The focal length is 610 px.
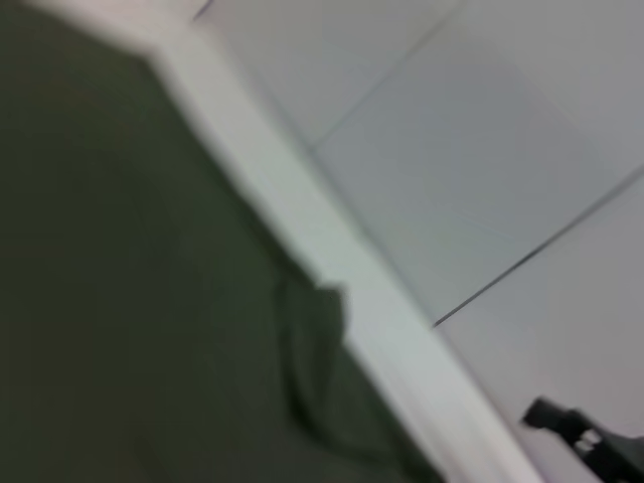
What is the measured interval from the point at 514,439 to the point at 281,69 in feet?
2.475

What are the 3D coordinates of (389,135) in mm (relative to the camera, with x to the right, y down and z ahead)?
(128, -189, 1051)

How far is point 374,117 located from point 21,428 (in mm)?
889

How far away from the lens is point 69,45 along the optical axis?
568 mm

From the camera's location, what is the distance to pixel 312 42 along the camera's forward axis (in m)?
1.132

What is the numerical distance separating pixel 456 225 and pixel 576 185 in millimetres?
183

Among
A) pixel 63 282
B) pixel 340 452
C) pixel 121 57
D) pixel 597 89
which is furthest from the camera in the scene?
pixel 597 89

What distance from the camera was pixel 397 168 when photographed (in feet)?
3.408

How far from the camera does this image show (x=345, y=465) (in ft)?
1.490

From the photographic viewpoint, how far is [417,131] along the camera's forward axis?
1.029 m

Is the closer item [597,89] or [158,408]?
[158,408]

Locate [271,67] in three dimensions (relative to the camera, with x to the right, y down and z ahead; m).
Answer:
(-0.084, -0.339, 1.170)

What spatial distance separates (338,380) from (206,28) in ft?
2.467

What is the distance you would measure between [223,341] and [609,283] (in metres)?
0.656

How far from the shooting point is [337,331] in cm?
59.3

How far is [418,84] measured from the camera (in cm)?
103.4

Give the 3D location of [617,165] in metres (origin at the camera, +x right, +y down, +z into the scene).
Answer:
(0.433, -0.115, 0.889)

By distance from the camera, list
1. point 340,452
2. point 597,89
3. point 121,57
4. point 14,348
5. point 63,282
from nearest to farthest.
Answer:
1. point 14,348
2. point 63,282
3. point 340,452
4. point 121,57
5. point 597,89

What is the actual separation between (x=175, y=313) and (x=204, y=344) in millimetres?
28

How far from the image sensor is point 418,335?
0.822 metres

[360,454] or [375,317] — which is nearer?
[360,454]

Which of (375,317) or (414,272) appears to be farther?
(414,272)

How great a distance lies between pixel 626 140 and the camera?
886mm
